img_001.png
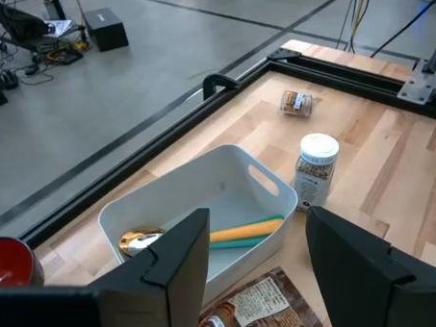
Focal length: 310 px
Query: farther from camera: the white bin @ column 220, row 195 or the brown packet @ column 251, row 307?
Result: The white bin.
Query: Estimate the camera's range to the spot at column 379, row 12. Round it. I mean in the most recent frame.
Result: ~3.3 m.
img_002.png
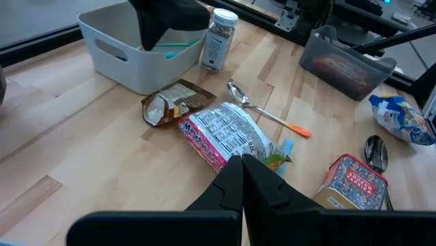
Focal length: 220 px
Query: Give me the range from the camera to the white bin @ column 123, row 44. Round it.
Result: ~0.3 m.
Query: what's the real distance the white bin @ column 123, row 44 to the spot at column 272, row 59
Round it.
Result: ~0.4 m.
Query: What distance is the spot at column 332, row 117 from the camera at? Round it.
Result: ~0.4 m.
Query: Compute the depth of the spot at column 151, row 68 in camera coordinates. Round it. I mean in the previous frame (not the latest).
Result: ~2.7 m.
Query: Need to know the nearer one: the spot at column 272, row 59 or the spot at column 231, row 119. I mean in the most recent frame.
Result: The spot at column 231, row 119.
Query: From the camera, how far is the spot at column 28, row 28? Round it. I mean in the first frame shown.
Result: ~2.8 m.
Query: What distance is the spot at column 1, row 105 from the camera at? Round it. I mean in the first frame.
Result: ~2.3 m.
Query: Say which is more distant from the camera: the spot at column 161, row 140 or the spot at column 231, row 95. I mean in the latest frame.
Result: The spot at column 231, row 95.
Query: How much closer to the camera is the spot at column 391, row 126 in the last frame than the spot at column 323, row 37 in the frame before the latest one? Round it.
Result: 2.5 m.
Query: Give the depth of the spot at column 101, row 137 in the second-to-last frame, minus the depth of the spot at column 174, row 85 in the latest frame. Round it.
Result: 1.6 m.
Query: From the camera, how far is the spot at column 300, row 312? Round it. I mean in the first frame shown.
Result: ~0.3 m.
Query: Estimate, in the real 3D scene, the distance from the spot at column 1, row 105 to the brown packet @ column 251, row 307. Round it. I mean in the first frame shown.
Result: ~2.6 m.
